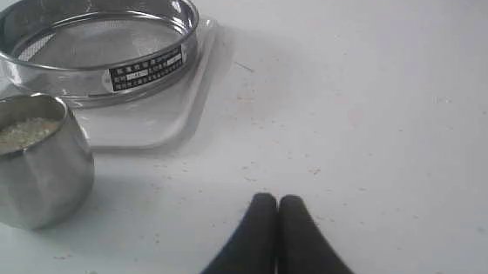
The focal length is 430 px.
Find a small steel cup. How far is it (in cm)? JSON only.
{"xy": [38, 161], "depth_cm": 27.5}
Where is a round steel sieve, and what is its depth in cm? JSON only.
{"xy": [95, 41], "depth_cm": 52.0}
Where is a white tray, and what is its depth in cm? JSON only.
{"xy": [166, 118], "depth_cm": 41.5}
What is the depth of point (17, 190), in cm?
27.8
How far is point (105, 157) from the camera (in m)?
0.375
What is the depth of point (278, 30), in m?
0.564
